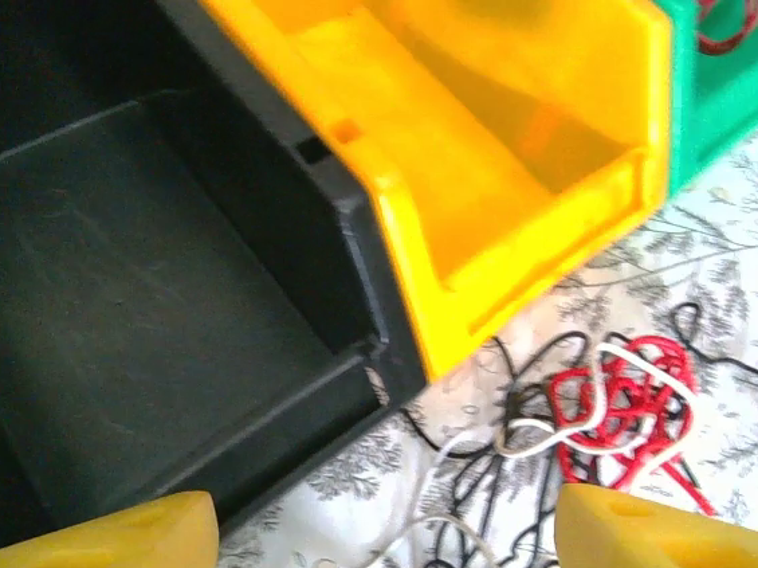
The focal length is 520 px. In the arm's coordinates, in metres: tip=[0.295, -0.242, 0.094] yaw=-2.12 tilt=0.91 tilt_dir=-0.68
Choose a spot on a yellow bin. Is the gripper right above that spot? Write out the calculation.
Yellow bin: pixel (503, 161)
Going straight down, the gripper lands at: (344, 538)
Offset right in the image ≈ 0.067 m
Offset up in the image ≈ 0.151 m
Image right, in the arm's axes = (cos(yaw), sin(yaw)) = (cos(-2.12), sin(-2.12)) = (-0.522, -0.853)
Image up, in the arm's axes = (-sin(yaw), cos(yaw)) = (0.853, -0.522)
Move = offset right × image right + offset up × image up = 0.067 × (-0.522, -0.853) + 0.151 × (0.853, -0.522) = (0.094, -0.136) m
New position = tip + move = (0.295, -0.242) + (0.094, -0.136) = (0.389, -0.378) m
Length of the move = √(0.094² + (-0.136)²) = 0.165 m
Lined up (within 0.02 m)? 0.165 ≥ 0.02, so no
